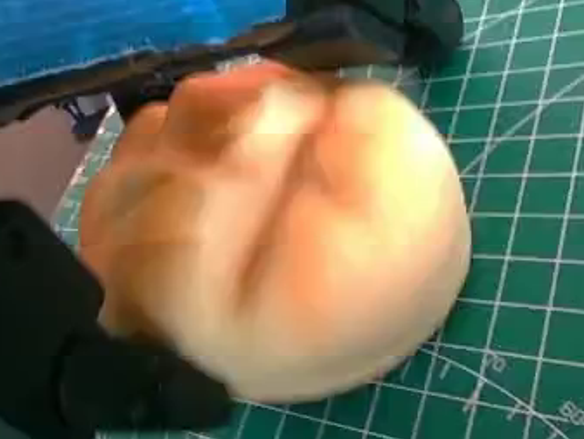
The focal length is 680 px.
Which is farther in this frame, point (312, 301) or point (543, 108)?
point (543, 108)

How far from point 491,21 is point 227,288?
0.11 metres

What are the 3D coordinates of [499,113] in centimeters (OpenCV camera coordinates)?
(4.8, -2.4, 15.8)

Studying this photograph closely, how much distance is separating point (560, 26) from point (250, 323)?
10.7cm

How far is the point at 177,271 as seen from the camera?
11.3 cm

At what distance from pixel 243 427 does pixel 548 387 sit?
6.4 cm

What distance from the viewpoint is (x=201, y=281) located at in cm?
11.2

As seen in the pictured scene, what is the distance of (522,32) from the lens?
0.17 metres

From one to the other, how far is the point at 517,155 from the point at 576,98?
0.70 inches

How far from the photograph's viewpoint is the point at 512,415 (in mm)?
121

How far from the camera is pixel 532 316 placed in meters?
0.13

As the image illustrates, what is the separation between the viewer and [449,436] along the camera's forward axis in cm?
12.5

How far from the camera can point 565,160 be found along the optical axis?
14.2cm

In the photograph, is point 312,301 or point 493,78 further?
point 493,78

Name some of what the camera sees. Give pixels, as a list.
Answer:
- round golden bun [283,233]

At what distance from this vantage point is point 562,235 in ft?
0.44

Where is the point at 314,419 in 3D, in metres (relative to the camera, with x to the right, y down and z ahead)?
(0.004, 0.041, 0.141)

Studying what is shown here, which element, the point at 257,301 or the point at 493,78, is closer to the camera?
the point at 257,301
